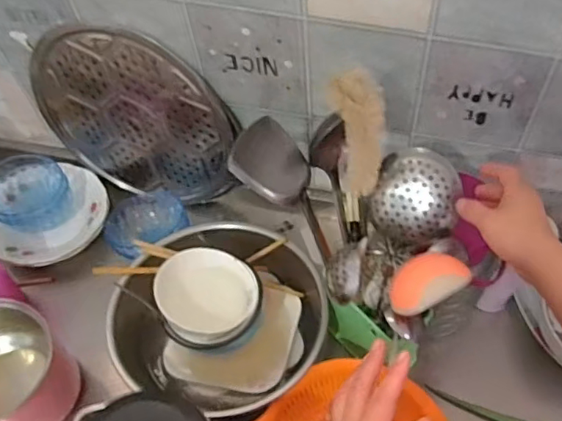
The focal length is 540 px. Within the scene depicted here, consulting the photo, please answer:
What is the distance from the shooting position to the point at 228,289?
0.730 m

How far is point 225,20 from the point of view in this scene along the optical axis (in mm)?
744

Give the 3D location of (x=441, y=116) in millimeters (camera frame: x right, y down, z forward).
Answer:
(227, -125, 755)

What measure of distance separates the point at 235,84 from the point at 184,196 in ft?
0.832

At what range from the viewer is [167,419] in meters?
0.507

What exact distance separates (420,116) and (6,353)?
66.2 centimetres

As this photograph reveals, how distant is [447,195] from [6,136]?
2.740 feet

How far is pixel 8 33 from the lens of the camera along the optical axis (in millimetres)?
873

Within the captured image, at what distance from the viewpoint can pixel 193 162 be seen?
94.0 cm

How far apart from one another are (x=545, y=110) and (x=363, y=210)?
28.9 centimetres

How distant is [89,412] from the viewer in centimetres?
53.6

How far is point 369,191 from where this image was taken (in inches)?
24.08

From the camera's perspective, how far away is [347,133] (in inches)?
21.53

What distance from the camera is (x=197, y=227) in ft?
2.716

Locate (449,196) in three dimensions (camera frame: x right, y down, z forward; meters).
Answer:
(0.194, -0.014, 0.601)

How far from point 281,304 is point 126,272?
0.224m

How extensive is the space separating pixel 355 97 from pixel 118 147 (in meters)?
0.556

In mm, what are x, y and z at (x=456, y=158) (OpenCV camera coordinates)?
(268, -75, 805)
